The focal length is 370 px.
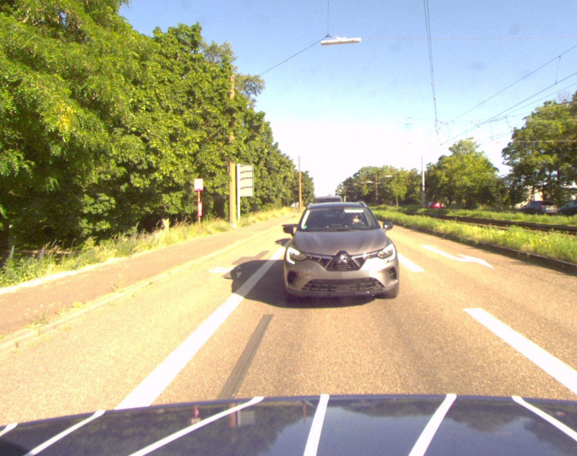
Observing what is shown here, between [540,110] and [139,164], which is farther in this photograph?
[540,110]

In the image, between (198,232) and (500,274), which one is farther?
(198,232)

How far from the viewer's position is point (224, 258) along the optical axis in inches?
505

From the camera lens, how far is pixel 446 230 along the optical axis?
51.6 ft

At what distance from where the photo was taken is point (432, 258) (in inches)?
408

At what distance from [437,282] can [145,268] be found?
770 centimetres

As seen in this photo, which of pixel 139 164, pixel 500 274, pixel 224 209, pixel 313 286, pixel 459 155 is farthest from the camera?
pixel 459 155

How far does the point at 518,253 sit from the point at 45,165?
11.8 meters

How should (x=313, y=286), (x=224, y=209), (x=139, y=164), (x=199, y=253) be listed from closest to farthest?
(x=313, y=286) → (x=139, y=164) → (x=199, y=253) → (x=224, y=209)

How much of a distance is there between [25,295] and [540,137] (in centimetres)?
4774

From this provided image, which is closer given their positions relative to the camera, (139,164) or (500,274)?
(500,274)

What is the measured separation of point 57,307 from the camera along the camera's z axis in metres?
6.93

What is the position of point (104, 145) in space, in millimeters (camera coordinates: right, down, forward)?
(-3506, -1616, 7591)

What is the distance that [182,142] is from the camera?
1411 cm

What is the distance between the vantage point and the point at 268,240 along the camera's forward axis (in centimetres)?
1856

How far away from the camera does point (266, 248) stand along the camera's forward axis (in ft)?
49.8

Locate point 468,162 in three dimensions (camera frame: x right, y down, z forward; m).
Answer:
(33.44, -12.13, 65.35)

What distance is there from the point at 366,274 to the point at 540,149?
50779mm

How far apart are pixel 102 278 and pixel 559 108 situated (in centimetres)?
4798

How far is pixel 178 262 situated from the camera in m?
11.7

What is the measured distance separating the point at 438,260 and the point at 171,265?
7.58 meters

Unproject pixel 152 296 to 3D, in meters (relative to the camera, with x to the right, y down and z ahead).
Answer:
(-2.62, 1.33, 7.81)

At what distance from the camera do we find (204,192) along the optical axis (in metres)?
23.1
